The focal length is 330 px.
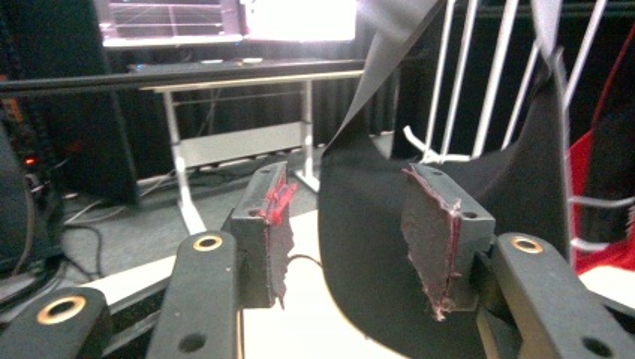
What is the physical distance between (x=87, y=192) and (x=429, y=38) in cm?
185.0

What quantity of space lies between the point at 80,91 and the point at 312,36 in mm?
1178

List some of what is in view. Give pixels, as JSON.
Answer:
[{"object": "hat", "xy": [367, 247]}]

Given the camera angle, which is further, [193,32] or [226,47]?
[226,47]

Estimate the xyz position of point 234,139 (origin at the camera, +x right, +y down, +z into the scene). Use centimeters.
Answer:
(-45.5, -22.1, 177.7)

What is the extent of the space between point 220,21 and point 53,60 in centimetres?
71.5

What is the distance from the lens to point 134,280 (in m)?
0.45

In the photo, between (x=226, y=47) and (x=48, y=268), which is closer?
(x=48, y=268)

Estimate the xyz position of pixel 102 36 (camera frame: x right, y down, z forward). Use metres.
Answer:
(-0.816, -0.545, 1.223)

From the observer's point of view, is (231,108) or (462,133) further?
(231,108)

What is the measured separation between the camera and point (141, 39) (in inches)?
52.77

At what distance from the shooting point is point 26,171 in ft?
4.84

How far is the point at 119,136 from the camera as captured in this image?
1396 mm

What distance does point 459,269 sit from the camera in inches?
3.06

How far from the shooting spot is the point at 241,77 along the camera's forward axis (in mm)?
1093

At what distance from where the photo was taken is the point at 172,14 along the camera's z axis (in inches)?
54.26

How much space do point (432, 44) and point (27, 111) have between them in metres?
1.89

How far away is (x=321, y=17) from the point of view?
67.37 inches
